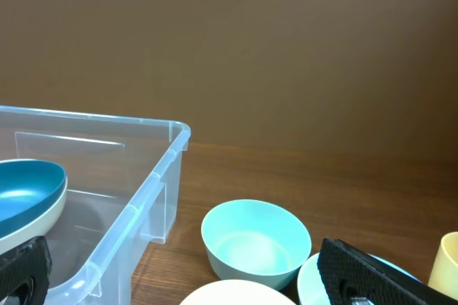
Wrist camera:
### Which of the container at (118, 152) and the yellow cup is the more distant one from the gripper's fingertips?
the container

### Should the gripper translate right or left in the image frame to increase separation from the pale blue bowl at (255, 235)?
left

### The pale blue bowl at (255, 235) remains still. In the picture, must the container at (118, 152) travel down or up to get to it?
down

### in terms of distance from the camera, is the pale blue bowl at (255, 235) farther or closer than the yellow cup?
farther

